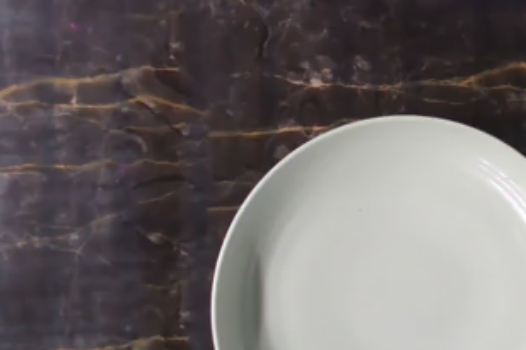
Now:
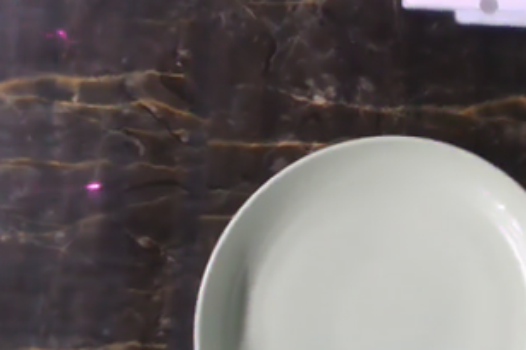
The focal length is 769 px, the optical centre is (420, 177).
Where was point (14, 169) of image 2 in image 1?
[22, 176]
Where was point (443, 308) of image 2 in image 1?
[457, 283]
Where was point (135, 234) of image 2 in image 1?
[146, 231]
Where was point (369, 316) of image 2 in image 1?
[384, 296]
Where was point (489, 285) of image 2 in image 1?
[502, 257]
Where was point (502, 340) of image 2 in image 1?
[519, 311]
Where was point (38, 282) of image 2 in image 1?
[57, 285]
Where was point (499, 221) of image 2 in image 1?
[507, 192]
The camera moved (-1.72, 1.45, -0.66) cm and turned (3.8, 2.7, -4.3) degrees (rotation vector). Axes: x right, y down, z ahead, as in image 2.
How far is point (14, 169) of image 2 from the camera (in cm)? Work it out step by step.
Match in image 1: (22, 176)
Lens distortion: small
Without the rotation = (22, 176) rotated by (-3.8, -2.7, 4.3) degrees = (-26, 196)
Disparity in x = -26 - 14 = -40 px
Pixels from centre = -26 - 420 = -446 px
Depth = (focal length · move right - pixels from centre · move ahead) / disparity = (769 · (-1.72) - (-446) · (-0.66)) / (-40) = (-1322.68 - 294.36) / (-40) = -1617.04 / (-40) = 40.4 cm
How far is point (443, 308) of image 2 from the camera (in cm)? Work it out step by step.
Match in image 1: (457, 283)
Lens distortion: small
Without the rotation = (457, 283) rotated by (-3.8, -2.7, 4.3) degrees = (411, 337)
Disparity in x = 411 - 443 = -32 px
Pixels from centre = 411 - 420 = -9 px
Depth = (focal length · move right - pixels from centre · move ahead) / disparity = (769 · (-1.72) - (-9) · (-0.66)) / (-32) = (-1322.68 - 5.94) / (-32) = -1328.62 / (-32) = 41.5 cm
